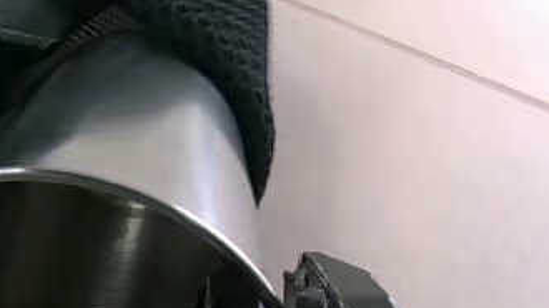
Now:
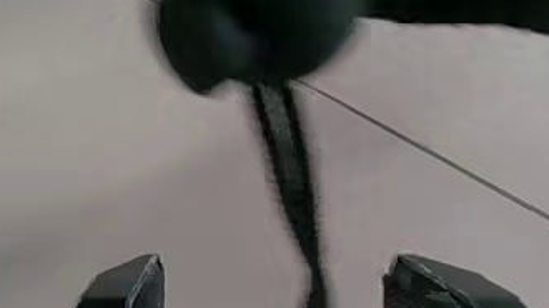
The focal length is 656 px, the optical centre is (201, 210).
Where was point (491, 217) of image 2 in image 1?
hidden
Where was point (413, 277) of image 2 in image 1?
on the gripper
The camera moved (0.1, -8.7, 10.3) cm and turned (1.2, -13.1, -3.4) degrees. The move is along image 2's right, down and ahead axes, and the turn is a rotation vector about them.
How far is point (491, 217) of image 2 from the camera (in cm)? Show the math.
Same point in image 1: hidden, so can't triangulate
Depth ≈ 21.2 cm
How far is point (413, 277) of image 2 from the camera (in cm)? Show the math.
Same point in image 1: it moves with the camera, so can't triangulate
Depth ≈ 8.8 cm
